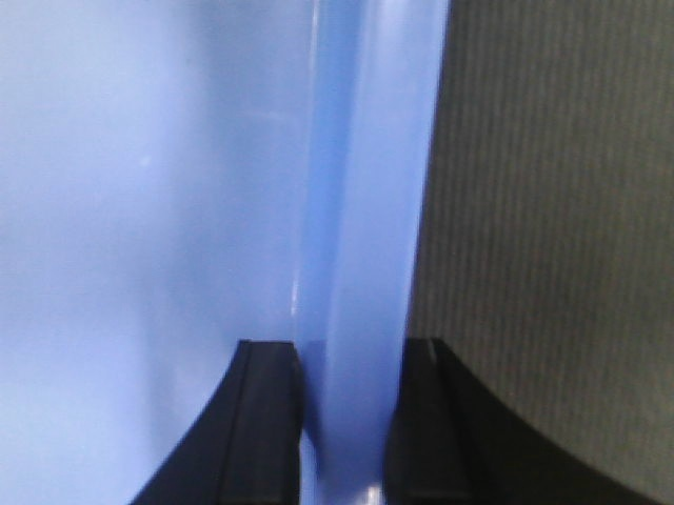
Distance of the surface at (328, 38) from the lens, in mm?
109 millimetres, roughly.
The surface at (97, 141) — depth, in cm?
Its depth is about 11.5 centimetres.
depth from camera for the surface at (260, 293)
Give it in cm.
It's 13.1 centimetres away.
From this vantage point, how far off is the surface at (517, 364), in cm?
13.9 centimetres, roughly.
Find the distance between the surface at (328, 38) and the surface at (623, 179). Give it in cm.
My estimate is 8.0 centimetres.
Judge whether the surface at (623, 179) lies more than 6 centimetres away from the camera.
Yes
